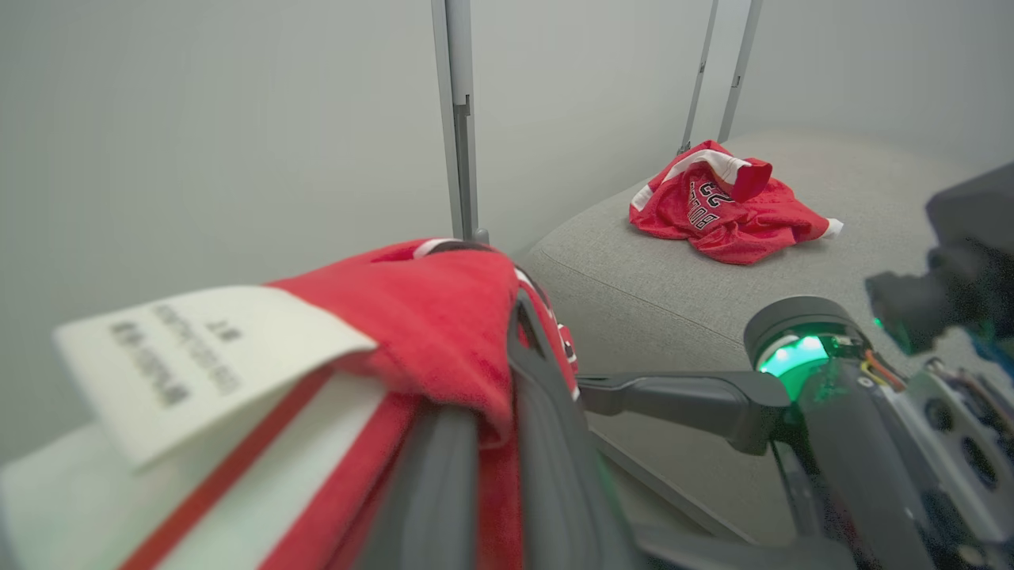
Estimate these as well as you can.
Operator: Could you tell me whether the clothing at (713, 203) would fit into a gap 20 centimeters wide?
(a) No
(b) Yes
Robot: (b) Yes
